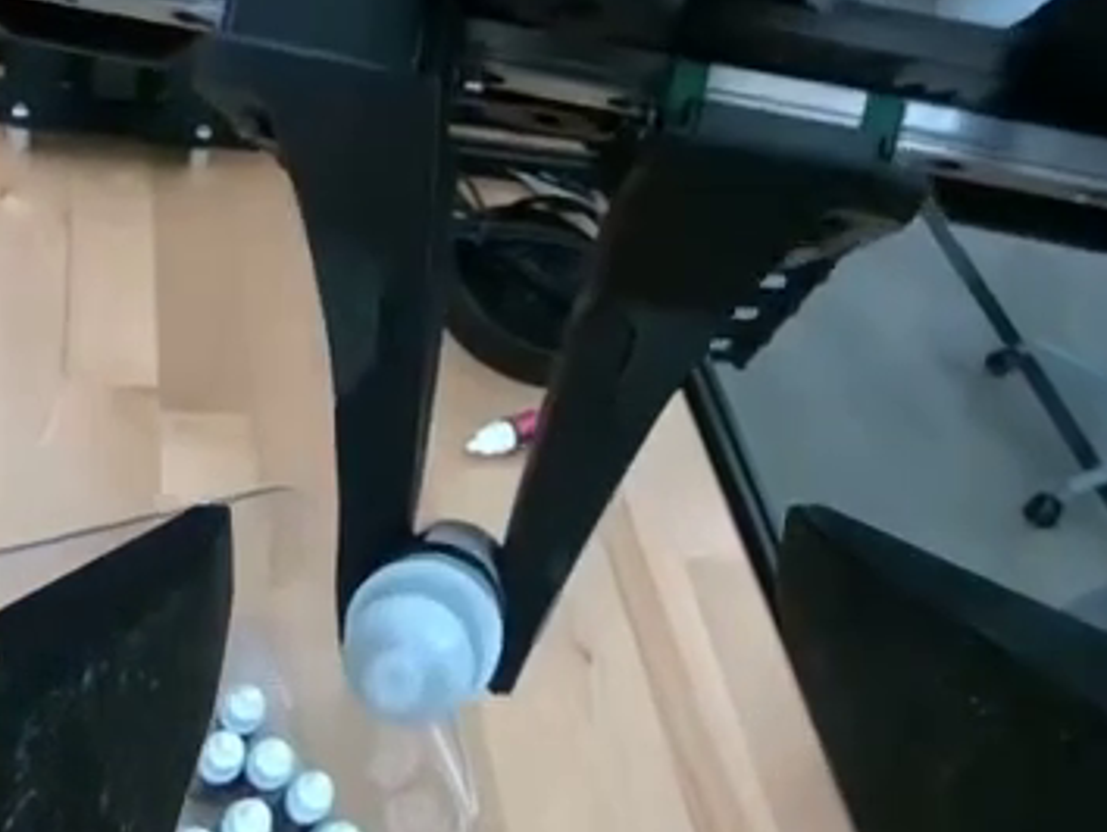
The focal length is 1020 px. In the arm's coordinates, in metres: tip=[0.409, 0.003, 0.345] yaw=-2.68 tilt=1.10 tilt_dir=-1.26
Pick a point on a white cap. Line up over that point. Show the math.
White cap: pixel (420, 649)
Where the gripper would land: (457, 621)
Offset right in the image ≈ -0.004 m
Offset up in the image ≈ -0.004 m
Image right, in the arm's axes = (cos(yaw), sin(yaw)) = (cos(-2.68), sin(-2.68)) = (-0.895, -0.445)
Image up, in the arm's axes = (-sin(yaw), cos(yaw)) = (0.445, -0.895)
Move = offset right × image right + offset up × image up = -0.004 × (-0.895, -0.445) + (-0.004) × (0.445, -0.895) = (0.002, 0.005) m
Goal = tip + move = (0.409, 0.003) + (0.002, 0.005) = (0.411, 0.008) m
Length of the move = √(0.002² + 0.005²) = 0.005 m
Lined up before the move (within 0.02 m)? 0.005 < 0.02, so yes
